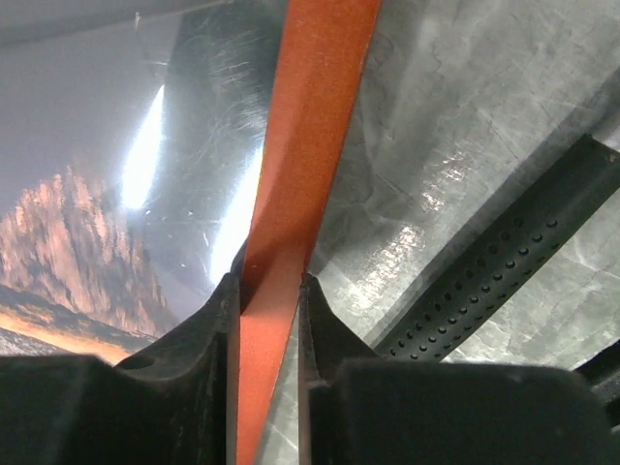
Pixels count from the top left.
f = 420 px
Query: How far does the camera sit from the red frame strip @ (x=308, y=116)? Report lengths in inches.
Result: The red frame strip @ (x=308, y=116) sits about 4.2 inches away.
Query: What is the true 3D distance from the black perforated bar @ (x=503, y=252) to the red frame strip @ (x=308, y=116)? Report lengths in inches.
Result: approx 2.7 inches
Query: From the camera, how far is the point at (x=399, y=51)? Report lengths in inches.
Result: The point at (x=399, y=51) sits about 4.4 inches away.
Query: Looking at this photo, what's the depth of the black perforated bar @ (x=503, y=252)? Report lengths in inches.
Result: The black perforated bar @ (x=503, y=252) sits about 4.8 inches away.
Query: need distance the point at (x=552, y=305) to the point at (x=532, y=164)
Report lengths in inches.
Result: Just about 2.1 inches.
Query: Tell me the distance from the camera to the point at (x=64, y=144). Report lengths in inches.
Result: Around 5.6 inches.
Query: what is distance of the point at (x=229, y=74) to the camera
Report lengths in inches.
Result: The depth is 4.6 inches.
Query: The point at (x=552, y=305) vs the point at (x=251, y=125), which is nearer the lens?
Result: The point at (x=251, y=125) is closest.
